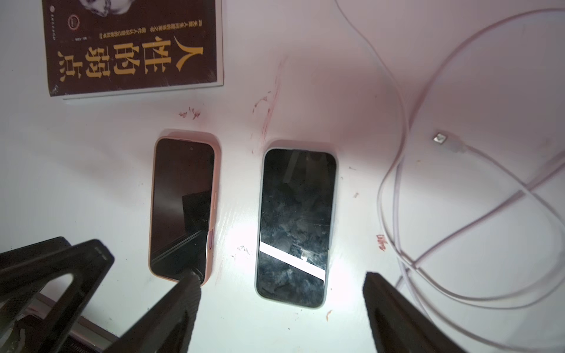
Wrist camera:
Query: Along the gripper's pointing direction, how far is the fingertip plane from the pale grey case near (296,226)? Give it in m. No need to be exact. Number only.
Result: 0.10
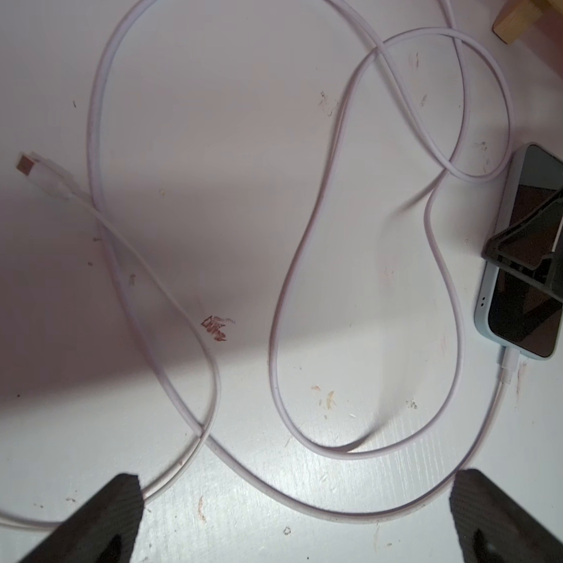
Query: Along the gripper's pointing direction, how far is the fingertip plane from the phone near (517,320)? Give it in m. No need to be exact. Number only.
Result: 0.15
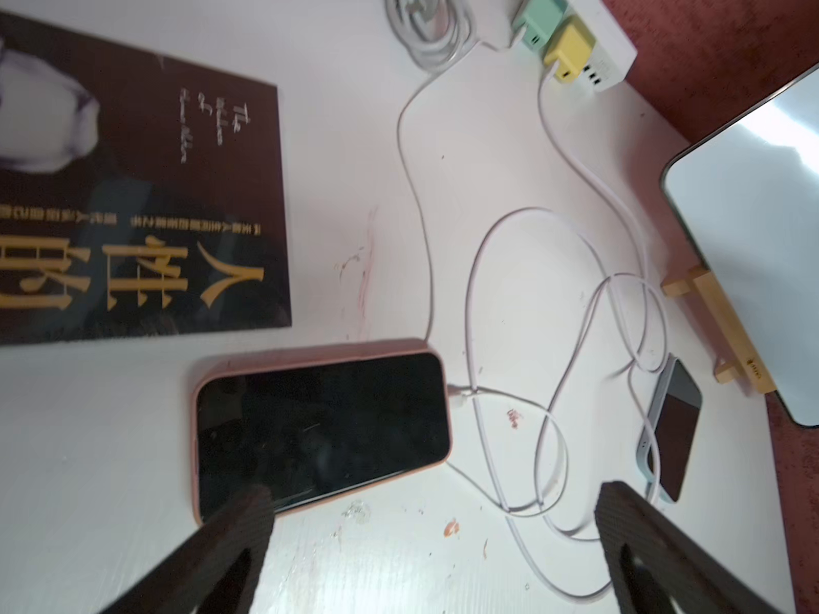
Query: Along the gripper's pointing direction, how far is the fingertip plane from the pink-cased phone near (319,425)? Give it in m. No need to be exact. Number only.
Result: 0.09
